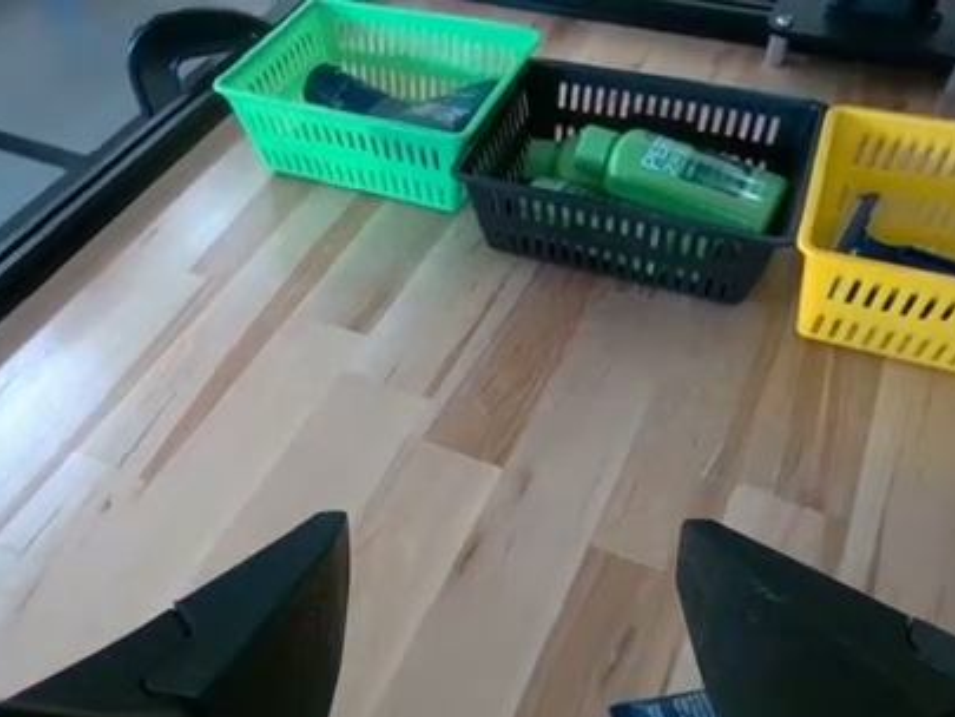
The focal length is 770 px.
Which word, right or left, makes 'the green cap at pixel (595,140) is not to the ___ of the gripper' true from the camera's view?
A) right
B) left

B) left

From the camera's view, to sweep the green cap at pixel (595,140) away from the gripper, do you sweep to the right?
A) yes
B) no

A) yes

